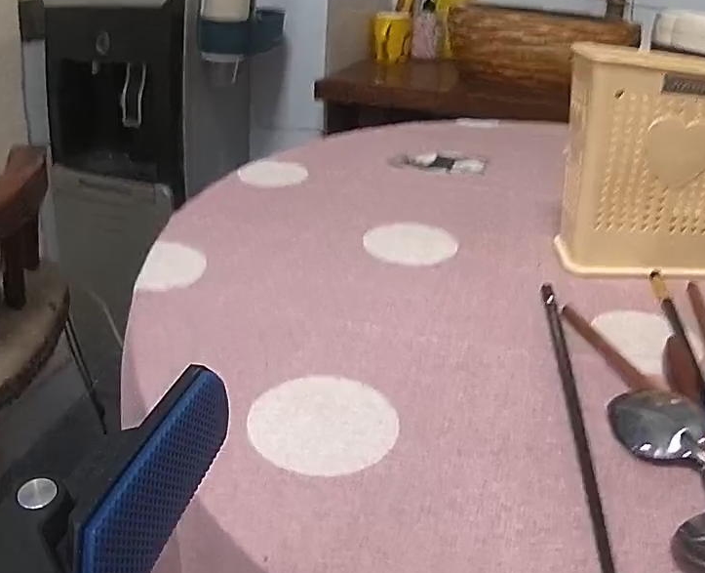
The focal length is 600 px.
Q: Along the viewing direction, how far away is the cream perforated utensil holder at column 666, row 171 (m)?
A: approx. 0.358 metres
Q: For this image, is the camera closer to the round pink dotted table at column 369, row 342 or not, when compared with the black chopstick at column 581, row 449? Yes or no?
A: no
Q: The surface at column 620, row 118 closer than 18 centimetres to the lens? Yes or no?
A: no
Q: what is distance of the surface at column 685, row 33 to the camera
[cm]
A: approx. 78.7 centimetres
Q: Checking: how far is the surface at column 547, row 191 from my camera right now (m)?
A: approx. 0.555 metres
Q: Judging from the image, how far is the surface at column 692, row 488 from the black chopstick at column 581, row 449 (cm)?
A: approx. 5.5 centimetres
